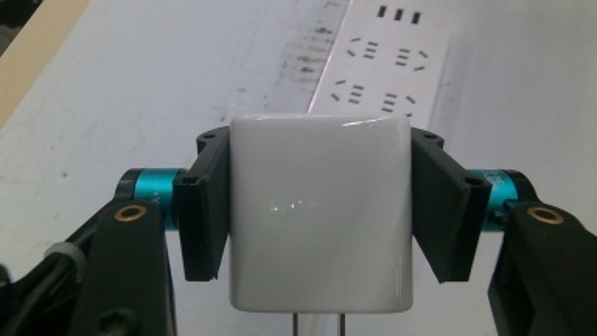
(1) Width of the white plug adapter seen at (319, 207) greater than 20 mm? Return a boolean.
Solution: true
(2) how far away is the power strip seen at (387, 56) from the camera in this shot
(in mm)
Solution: 264 mm
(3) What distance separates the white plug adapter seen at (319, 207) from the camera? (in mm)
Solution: 90 mm
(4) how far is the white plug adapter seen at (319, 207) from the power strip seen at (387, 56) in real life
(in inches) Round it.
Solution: 8 in
